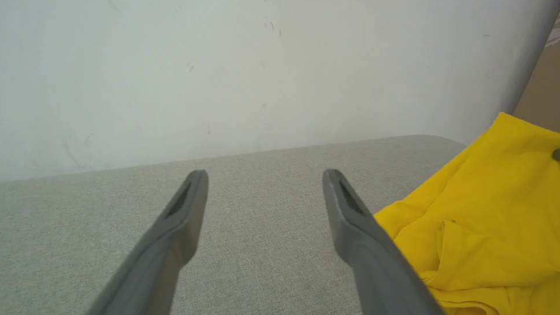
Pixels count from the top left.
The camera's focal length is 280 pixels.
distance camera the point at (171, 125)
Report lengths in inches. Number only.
22.4

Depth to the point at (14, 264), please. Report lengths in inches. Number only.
10.1

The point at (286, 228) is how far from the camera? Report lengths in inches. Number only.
12.4

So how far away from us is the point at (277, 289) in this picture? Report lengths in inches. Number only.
9.9

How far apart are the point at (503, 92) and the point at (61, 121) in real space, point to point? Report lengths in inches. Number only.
49.3

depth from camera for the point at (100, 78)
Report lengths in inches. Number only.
18.9

